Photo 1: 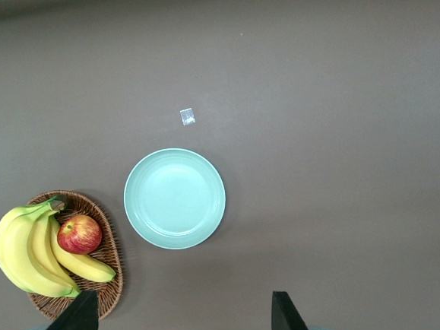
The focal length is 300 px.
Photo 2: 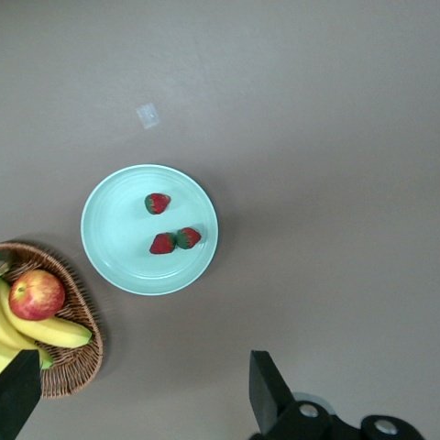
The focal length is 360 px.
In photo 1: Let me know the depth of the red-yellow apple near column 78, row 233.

around 543 millimetres

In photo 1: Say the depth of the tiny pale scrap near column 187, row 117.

around 581 millimetres

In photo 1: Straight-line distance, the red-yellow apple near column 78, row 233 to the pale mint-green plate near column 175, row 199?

around 191 millimetres

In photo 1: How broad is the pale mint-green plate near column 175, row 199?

around 198 millimetres

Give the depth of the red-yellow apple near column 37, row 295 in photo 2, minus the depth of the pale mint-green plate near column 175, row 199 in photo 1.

-87 millimetres

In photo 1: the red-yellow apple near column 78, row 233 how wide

around 74 millimetres

